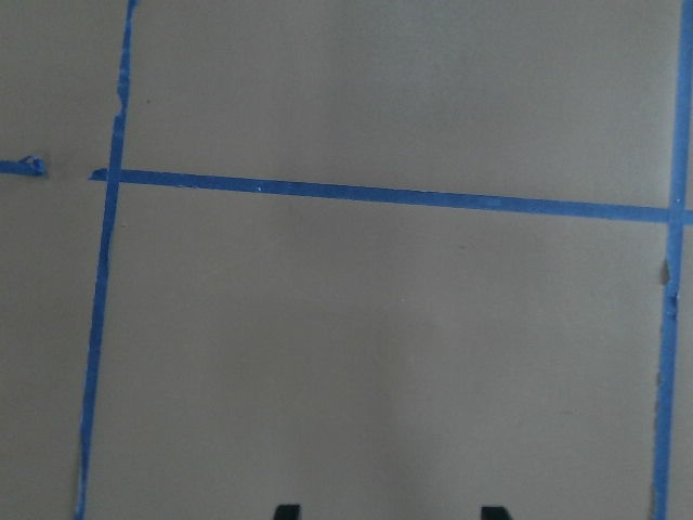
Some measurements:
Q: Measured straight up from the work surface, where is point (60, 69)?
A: 0.0 cm.
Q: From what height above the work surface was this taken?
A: 36.0 cm.
